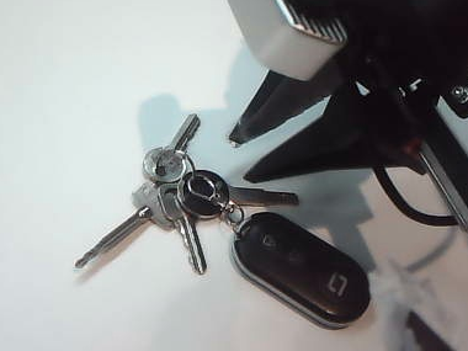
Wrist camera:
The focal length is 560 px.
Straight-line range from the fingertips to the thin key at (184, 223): 189 mm.
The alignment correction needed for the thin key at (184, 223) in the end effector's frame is 11 mm left and 113 mm down.
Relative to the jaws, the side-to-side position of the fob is 35 mm right.
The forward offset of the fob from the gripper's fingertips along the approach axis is 134 mm.
